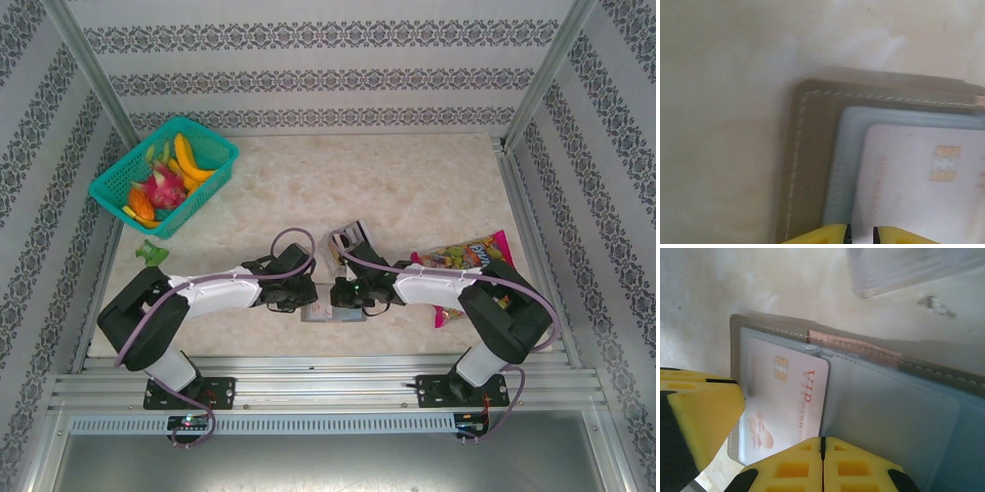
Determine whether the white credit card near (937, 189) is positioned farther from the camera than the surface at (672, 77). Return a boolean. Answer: true
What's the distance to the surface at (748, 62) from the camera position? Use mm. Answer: Looks like 85mm.
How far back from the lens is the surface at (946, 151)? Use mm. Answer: 103mm from the camera.
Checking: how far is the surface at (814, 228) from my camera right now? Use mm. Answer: It's roughly 102mm from the lens.
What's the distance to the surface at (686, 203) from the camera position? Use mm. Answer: Depth: 90mm.
